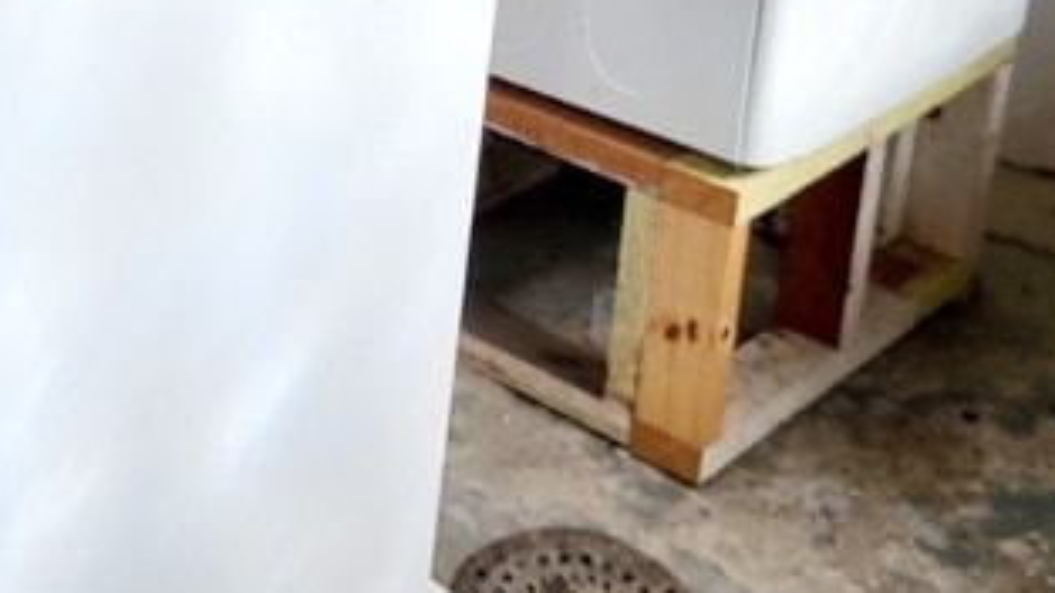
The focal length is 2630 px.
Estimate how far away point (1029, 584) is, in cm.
290.8
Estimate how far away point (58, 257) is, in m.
1.989
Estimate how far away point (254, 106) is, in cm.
209.9
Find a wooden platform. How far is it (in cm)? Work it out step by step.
Location: (699, 257)
Endpoints: (490, 372), (996, 149)
Size in the image = √((996 − 490)² + (372 − 149)²) = 553 px
Actual size ≈ 68.3 cm
Distance = focal length × actual size / size in the image = 2630 × 68.3 / 553 = 324.8 cm
